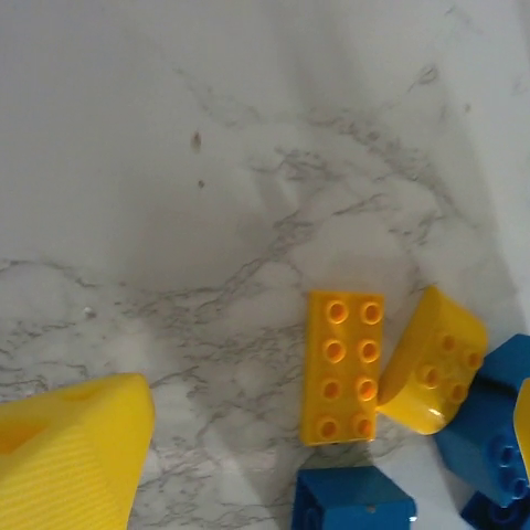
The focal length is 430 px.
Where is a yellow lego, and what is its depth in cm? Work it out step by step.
Pixel: (440, 352)
Endpoints: (404, 424), (462, 309)
Size in the image = √((462 - 404)² + (424 - 309)²) = 129 px
Real size ≈ 5.9 cm
Distance = focal length × real size / size in the image = 430 × 5.9 / 129 = 19.7 cm
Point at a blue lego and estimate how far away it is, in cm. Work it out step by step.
Pixel: (345, 497)
Endpoints: (295, 497), (410, 497)
Size in the image = 410 - 295 = 115 px
Real size ≈ 4.7 cm
Distance = focal length × real size / size in the image = 430 × 4.7 / 115 = 17.6 cm
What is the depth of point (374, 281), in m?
0.20
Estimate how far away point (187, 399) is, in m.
0.17
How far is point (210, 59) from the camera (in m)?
0.17
